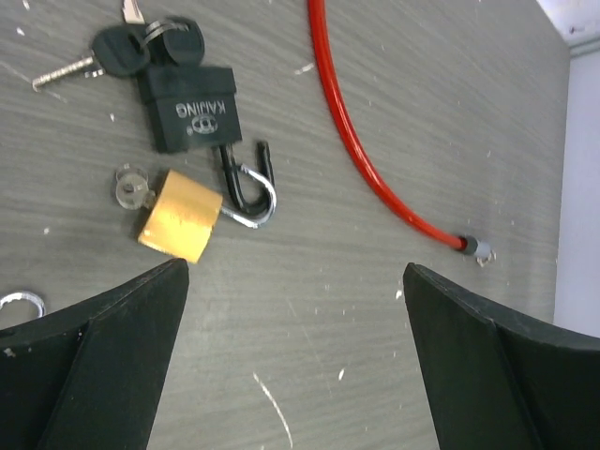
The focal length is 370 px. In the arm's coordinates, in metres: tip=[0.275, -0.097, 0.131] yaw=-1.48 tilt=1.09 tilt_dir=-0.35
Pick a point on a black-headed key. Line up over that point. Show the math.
Black-headed key: pixel (119, 55)
Spot straight below the gripper: (191, 259)
Offset right in the picture ≈ -0.046 m
Offset up in the picture ≈ 0.114 m
Picture right, in the arm's axes = (cos(yaw), sin(yaw)) = (cos(-1.48), sin(-1.48)) = (0.091, -0.996)
Picture up, in the arm's axes = (-sin(yaw), cos(yaw)) = (0.996, 0.091)
Move = offset right × picture right + offset up × picture up = -0.046 × (0.091, -0.996) + 0.114 × (0.996, 0.091) = (0.109, 0.056) m
Target = tip + move = (0.275, -0.097) + (0.109, 0.056) = (0.384, -0.041) m
Distance to move = √(0.109² + 0.056²) = 0.123 m
Lined up already (within 0.02 m)? 0.123 ≥ 0.02, so no
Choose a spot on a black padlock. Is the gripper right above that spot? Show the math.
Black padlock: pixel (188, 100)
Spot straight below the gripper: (191, 259)
Offset right in the picture ≈ -0.011 m
Offset up in the picture ≈ 0.093 m
Picture right, in the arm's axes = (cos(yaw), sin(yaw)) = (cos(-1.48), sin(-1.48)) = (0.091, -0.996)
Picture up, in the arm's axes = (-sin(yaw), cos(yaw)) = (0.996, 0.091)
Move = offset right × picture right + offset up × picture up = -0.011 × (0.091, -0.996) + 0.093 × (0.996, 0.091) = (0.092, 0.019) m
Target = tip + move = (0.275, -0.097) + (0.092, 0.019) = (0.367, -0.078) m
Distance to move = √(0.092² + 0.019²) = 0.094 m
Lined up (within 0.02 m)? 0.094 ≥ 0.02, so no
